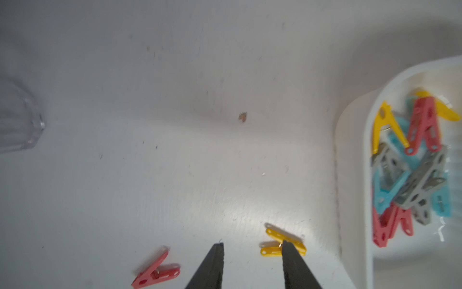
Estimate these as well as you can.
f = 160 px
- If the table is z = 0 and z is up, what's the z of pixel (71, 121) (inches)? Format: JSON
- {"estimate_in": 0.0}
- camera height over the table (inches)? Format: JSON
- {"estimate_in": 7.3}
